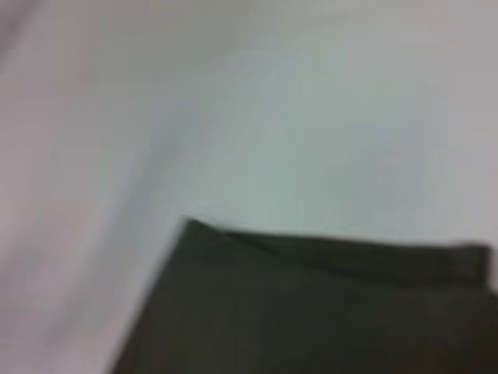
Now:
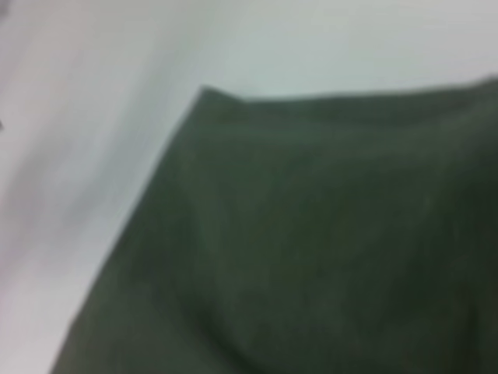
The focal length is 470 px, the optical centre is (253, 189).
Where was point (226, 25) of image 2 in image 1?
[191, 128]
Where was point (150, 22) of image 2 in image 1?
[111, 116]
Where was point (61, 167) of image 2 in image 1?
[13, 270]
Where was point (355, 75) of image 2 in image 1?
[323, 196]
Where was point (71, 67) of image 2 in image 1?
[26, 155]
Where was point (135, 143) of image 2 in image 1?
[95, 250]
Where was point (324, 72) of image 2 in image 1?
[292, 189]
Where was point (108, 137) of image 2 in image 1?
[66, 240]
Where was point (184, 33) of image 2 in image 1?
[147, 132]
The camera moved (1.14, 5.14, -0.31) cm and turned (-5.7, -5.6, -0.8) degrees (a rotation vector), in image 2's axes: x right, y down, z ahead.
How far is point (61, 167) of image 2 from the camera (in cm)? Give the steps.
In image 1: (13, 270)
Lens distortion: small
With the camera's turn undone = (13, 270) rotated by (5.7, 5.6, 0.8) degrees = (70, 217)
Disparity in y = 217 - 167 = 50 px
Pixels from centre = 217 - 189 = 28 px
Depth = (focal length × move down - pixels from centre × move ahead) / disparity = (470 × 5.14 - 28 × (-0.31)) / 50 = (2415.8 - (-8.68)) / 50 = 2424.48 / 50 = 48.5 cm
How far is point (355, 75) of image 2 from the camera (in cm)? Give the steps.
In image 1: (323, 196)
Lens distortion: small
With the camera's turn undone = (323, 196) rotated by (5.7, 5.6, 0.8) degrees = (371, 150)
Disparity in y = 150 - 75 = 75 px
Pixels from centre = 150 - 189 = -39 px
Depth = (focal length × move down - pixels from centre × move ahead) / disparity = (470 × 5.14 - (-39) × (-0.31)) / 75 = (2415.8 - 12.09) / 75 = 2403.71 / 75 = 32.0 cm
